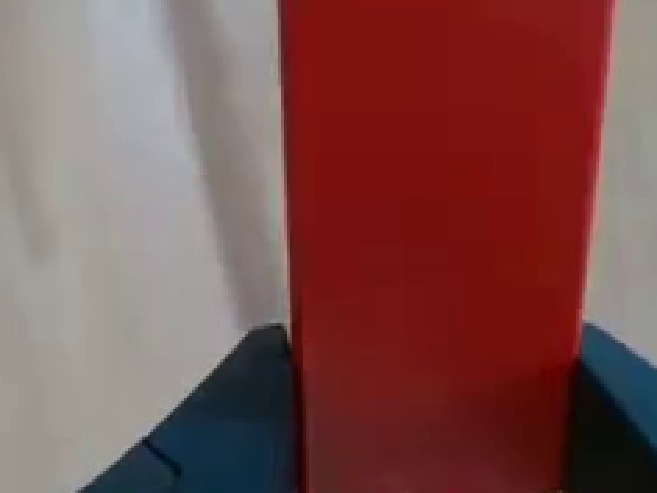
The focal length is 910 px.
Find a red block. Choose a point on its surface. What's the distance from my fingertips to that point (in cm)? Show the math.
Where the fingertips would meet: pixel (420, 364), depth ≈ 10.9 cm
Red block: pixel (446, 26), depth ≈ 7.8 cm
Ahead = object depth − fingertip depth = 7.8 − 10.9 = -3.1 cm
Right of the fingertips ≈ -0.1 cm
Down from the fingertips ≈ -3.4 cm
Distance = √(ahead² + right² + down²) = √((-3.1)² + (-0.1)² + (-3.4)²) = 4.6 cm
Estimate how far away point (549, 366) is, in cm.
9.3
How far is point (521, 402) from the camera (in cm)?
9.1
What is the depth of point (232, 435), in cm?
7.7
